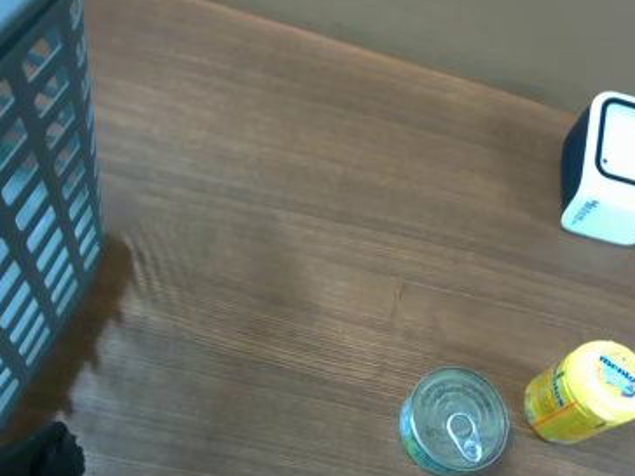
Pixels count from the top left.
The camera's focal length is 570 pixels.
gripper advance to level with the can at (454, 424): 24.0cm
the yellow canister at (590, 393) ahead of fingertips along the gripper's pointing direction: 22.7cm
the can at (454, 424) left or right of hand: right
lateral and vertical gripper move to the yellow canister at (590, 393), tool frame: right by 15.2cm, down by 17.8cm
